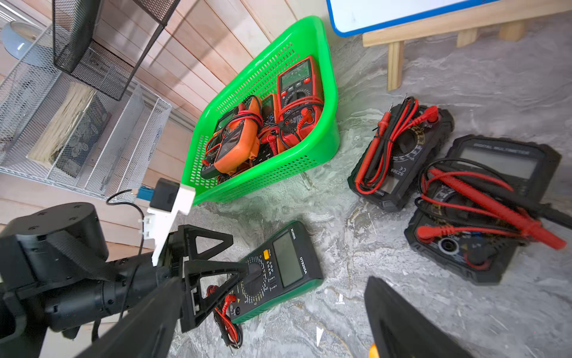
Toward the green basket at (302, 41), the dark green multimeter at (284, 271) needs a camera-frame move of 4 centimeters to the right, 36 centimeters up and 9 centimeters forward.
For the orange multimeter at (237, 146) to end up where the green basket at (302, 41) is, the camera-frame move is 11 centimeters to the right, 18 centimeters up and 4 centimeters forward.
